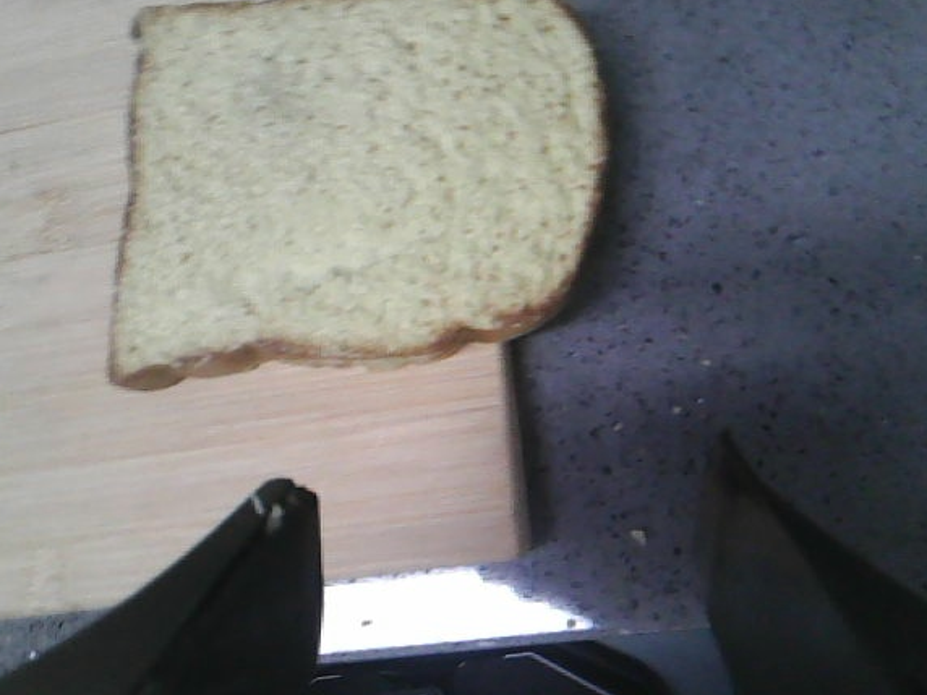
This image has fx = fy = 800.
**Question:** In this image, how far are the gripper's fingertips from the light wooden cutting board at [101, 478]? Give it in metres.
**Answer:** 0.174 m

